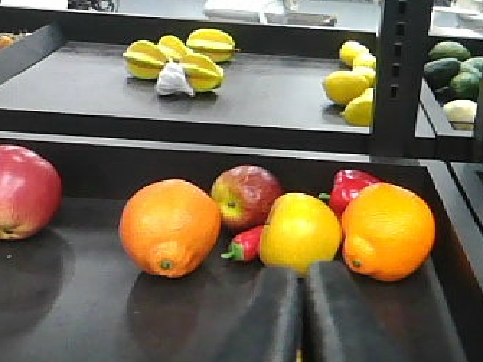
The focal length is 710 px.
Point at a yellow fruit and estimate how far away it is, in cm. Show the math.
Position in the image: (300, 230)
Endpoints: (264, 224), (340, 242)
Span in the image = sqrt((340 - 264)**2 + (242 - 224)**2) = 78 px
Physical span ~ 7.5 cm
Distance from the camera = focal length * physical span / span in the image = 710 * 7.5 / 78 = 68.3 cm
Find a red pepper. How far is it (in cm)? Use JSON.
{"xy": [353, 186], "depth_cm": 76.9}
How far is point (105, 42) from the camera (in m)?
1.606
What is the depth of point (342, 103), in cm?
125.2
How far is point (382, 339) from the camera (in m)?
0.100
